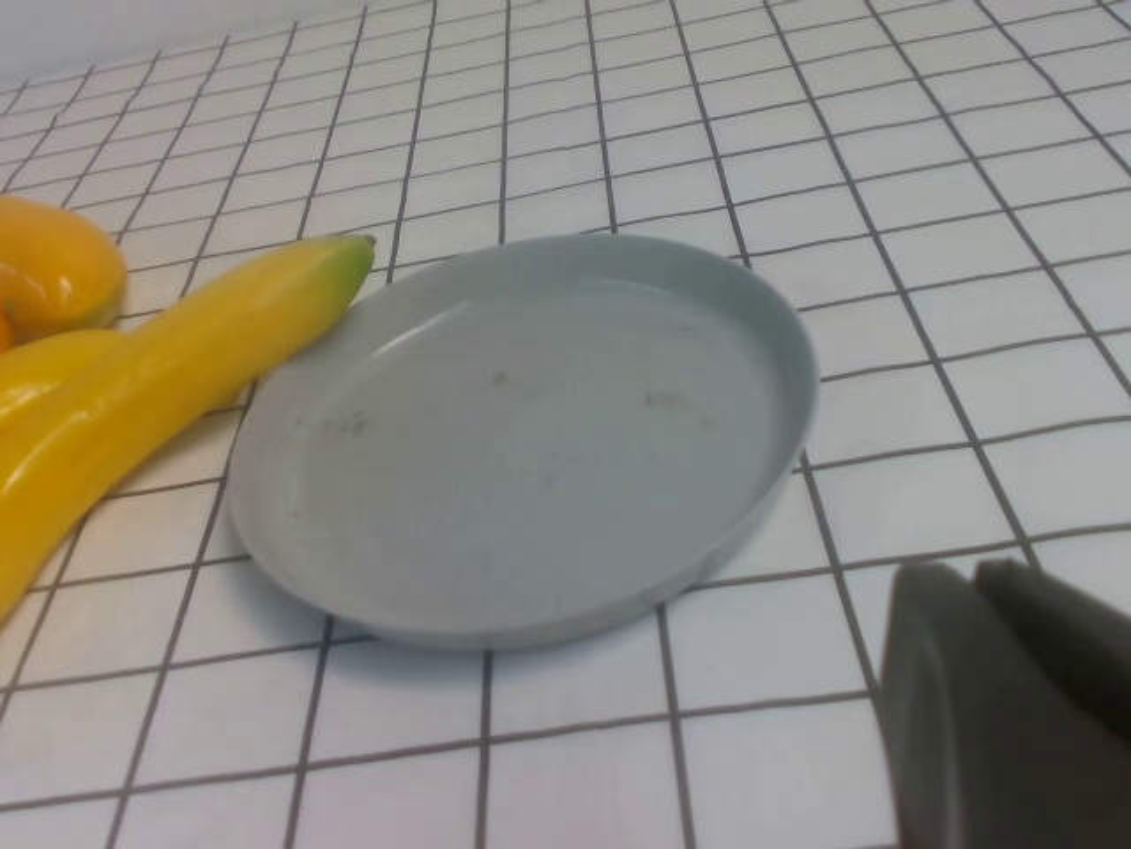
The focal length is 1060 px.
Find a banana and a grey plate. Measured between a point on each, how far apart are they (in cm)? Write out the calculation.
Banana: at (273, 305), depth ≈ 36.7 cm
Grey plate: at (548, 428), depth ≈ 34.2 cm
Difference across the image ≈ 10.4 cm
Depth difference = 36.7 - 34.2 = 2.5 cm
Straight-line distance = sqrt(difference across the image^2 + depth difference^2) = sqrt(10.4^2 + 2.5^2) = 10.7 cm
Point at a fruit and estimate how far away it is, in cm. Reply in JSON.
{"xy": [60, 266], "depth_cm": 42.8}
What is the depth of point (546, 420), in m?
0.346
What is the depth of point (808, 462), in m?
0.312
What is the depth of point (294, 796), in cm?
26.1
